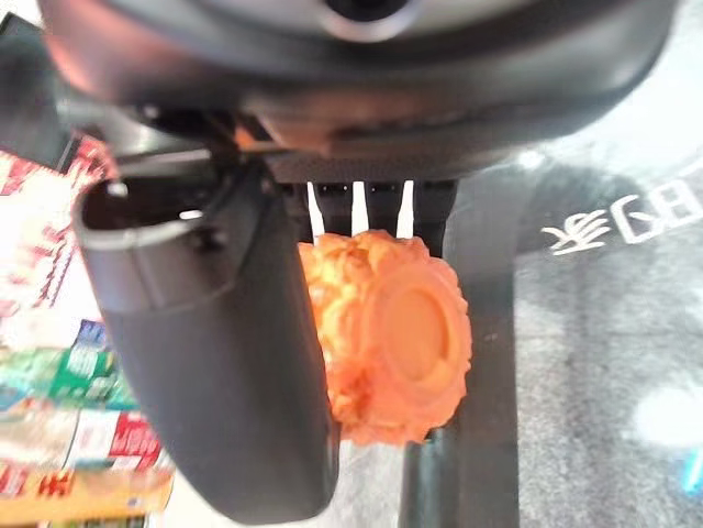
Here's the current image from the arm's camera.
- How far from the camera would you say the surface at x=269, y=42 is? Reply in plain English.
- The surface at x=269, y=42 lies at roughly 4.1 centimeters from the camera.
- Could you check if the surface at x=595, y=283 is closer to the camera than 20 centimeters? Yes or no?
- Yes
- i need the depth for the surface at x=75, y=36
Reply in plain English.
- Relative to the camera, the surface at x=75, y=36 sits at a depth of 4.2 centimeters.
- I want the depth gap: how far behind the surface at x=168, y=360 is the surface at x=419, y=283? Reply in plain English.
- The extra depth of the surface at x=419, y=283 over the surface at x=168, y=360 is 6.1 centimeters.
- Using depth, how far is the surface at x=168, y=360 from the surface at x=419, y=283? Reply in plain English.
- The vector from the surface at x=168, y=360 to the surface at x=419, y=283 has a length of 7.9 centimeters.
